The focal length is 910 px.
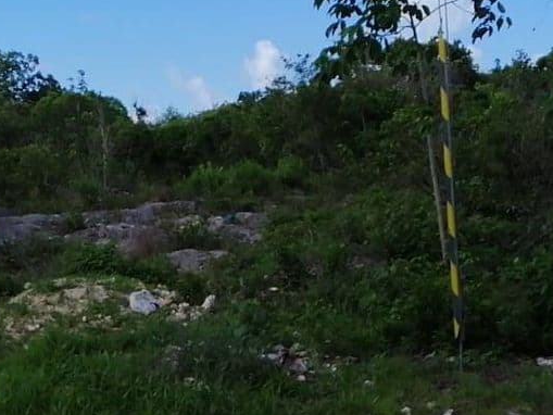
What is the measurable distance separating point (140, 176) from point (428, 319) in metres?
13.7

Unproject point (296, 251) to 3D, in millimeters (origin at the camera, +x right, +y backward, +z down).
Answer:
(191, -9137, 437)

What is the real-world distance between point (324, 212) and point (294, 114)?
753 centimetres

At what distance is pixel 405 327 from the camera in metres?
7.08

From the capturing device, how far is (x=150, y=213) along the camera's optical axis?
1446 centimetres

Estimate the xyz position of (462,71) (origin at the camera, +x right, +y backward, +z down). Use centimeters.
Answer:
(289, -1427, -213)

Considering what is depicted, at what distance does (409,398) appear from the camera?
5919 millimetres

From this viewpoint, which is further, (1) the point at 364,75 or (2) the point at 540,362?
(1) the point at 364,75

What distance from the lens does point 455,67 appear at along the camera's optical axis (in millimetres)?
10827

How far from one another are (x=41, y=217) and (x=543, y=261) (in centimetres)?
956

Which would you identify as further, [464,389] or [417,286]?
[417,286]

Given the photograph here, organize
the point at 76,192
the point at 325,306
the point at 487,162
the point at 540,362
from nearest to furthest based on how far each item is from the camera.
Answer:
the point at 540,362 < the point at 325,306 < the point at 487,162 < the point at 76,192

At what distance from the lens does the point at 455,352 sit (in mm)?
6848

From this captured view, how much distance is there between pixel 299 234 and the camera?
10.5 metres

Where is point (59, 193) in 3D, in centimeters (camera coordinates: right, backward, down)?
(-429, -1777, -27)

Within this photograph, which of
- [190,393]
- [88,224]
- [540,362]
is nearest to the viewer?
[190,393]

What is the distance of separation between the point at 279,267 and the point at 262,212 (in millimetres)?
5633

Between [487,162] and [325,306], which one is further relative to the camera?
[487,162]

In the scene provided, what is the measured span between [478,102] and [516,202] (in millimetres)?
4049

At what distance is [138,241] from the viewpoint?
1092 centimetres

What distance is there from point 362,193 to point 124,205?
6166 mm

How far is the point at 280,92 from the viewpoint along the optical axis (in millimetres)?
19963

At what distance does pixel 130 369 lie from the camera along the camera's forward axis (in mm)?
5555
